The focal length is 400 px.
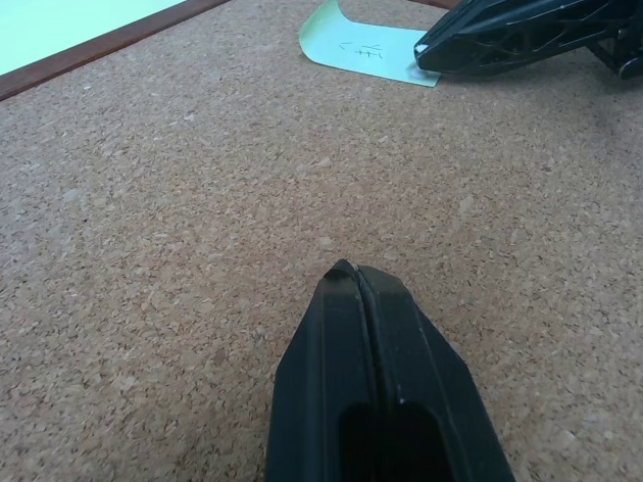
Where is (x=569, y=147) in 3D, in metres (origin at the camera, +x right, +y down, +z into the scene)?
(0.089, -0.034, 0.142)

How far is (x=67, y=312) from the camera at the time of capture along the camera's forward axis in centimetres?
10.3

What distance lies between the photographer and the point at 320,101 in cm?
16.5

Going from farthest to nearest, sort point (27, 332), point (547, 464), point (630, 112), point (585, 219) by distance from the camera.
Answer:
point (630, 112)
point (585, 219)
point (27, 332)
point (547, 464)

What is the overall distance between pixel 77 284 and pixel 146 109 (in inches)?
3.40

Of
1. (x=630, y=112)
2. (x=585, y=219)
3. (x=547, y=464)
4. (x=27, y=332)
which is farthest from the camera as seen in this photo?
(x=630, y=112)

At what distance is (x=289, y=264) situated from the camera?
4.38 inches

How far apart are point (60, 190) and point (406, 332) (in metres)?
0.125

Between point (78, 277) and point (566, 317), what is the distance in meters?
0.130

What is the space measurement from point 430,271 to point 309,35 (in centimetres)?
14.7

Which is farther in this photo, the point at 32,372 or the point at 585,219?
the point at 585,219

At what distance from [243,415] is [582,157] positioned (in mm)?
138

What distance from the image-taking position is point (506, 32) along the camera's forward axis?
0.151 meters

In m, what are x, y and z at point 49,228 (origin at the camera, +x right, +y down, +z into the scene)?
(-0.084, -0.004, 0.122)

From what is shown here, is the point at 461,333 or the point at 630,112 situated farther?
the point at 630,112

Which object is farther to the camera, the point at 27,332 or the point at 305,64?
the point at 305,64

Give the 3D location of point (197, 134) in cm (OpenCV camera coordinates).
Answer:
(-4.7, -4.0, 15.2)

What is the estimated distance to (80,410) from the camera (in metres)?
0.087

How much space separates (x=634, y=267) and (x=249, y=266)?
4.18 inches

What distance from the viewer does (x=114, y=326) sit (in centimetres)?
10.0

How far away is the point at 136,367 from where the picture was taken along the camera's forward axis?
3.66 inches

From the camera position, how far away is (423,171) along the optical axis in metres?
0.136

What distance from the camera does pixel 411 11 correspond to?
0.224 m
